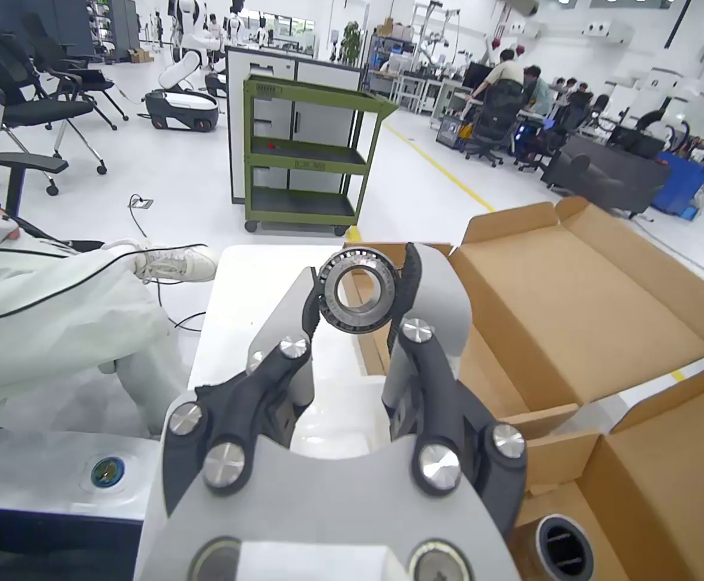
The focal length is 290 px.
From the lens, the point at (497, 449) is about 6.9 cm away.
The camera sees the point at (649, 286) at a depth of 38.9 cm.
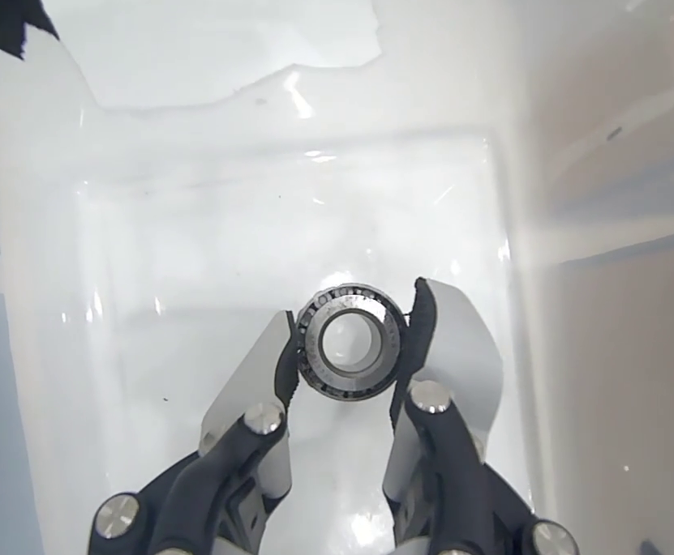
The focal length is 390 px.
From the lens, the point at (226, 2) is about 8.6 cm away.
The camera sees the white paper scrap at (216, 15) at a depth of 8.8 cm.
